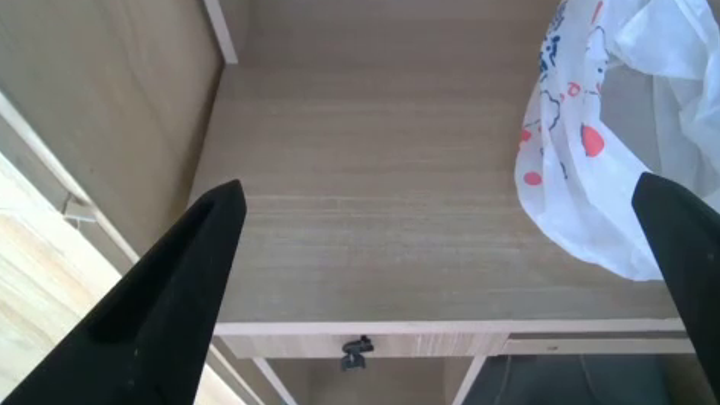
Q: Please tell me the depth of the spot at (x=482, y=372) as seen from the camera. Give it in millimeters. Roughly is fine.
A: 1066 mm
Q: Length of the straight line joining the bag @ (x=620, y=113) and the spot at (x=493, y=388)? Give it in millimeters. Roughly is fine.
A: 690 mm
Q: Is the bag @ (x=620, y=113) more remote from the camera than the spot at (x=244, y=384)?
A: No
Q: Is the spot at (x=278, y=378) in excess of 880 mm from the lens?
A: No
